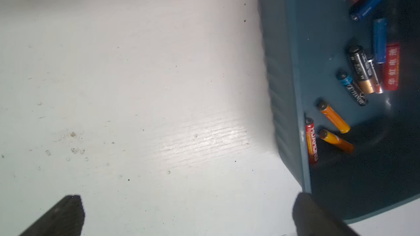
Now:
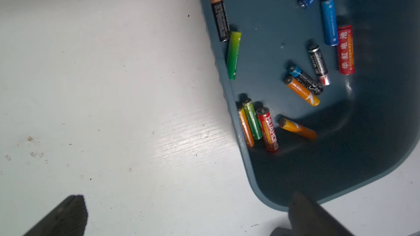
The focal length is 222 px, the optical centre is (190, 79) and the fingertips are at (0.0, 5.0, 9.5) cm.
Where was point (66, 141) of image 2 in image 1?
[109, 139]
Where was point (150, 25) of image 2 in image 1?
[207, 27]
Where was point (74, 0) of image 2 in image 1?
out of view
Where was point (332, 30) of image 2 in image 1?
[380, 47]
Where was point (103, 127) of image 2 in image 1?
[147, 127]
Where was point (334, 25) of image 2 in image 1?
[383, 42]
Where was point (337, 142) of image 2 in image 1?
[374, 158]
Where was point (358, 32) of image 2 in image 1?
[406, 50]
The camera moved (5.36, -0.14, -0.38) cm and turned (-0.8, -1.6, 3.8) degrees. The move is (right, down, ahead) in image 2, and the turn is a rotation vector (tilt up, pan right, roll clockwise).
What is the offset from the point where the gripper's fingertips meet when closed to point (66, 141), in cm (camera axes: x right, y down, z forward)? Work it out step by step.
Same point in image 1: (109, 139)
Lens distortion: small
Corrected for the turn = (109, 139) rotated by (0.8, 1.6, -3.8) degrees = (120, 140)
Shift in x = 120 - 66 = 54 px
Pixels from centre = 120 - 190 = -70 px
Depth = (focal length * move right - pixels from centre * move ahead) / shift = (222 * 5.36 - (-70) * (-0.38)) / 54 = (1189.92 - 26.6) / 54 = 1163.32 / 54 = 21.5 cm
Right of the camera: about -12.0 cm
Down from the camera: about 5.6 cm
Offset = (right, down, depth) - fingertips = (-12.0, 5.6, 21.5) - (0.0, 5.0, 9.5) = (-12.0, 0.6, 12.0) cm
Is that point where the fingertips would close? no
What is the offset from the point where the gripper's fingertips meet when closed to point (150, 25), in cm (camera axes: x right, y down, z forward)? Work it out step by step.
Same point in image 1: (207, 27)
Lens distortion: small
Corrected for the turn = (207, 27) rotated by (0.8, 1.6, -3.8) degrees = (210, 22)
Shift in x = 210 - 150 = 60 px
Pixels from centre = 210 - 190 = 20 px
Depth = (focal length * move right - pixels from centre * move ahead) / shift = (222 * 5.36 - 20 * (-0.38)) / 60 = (1189.92 - (-7.6)) / 60 = 1197.52 / 60 = 20.0 cm
Right of the camera: about -3.6 cm
Down from the camera: about -4.6 cm
Offset = (right, down, depth) - fingertips = (-3.6, -4.6, 20.0) - (0.0, 5.0, 9.5) = (-3.6, -9.6, 10.5) cm
Is that point where the fingertips would close? no
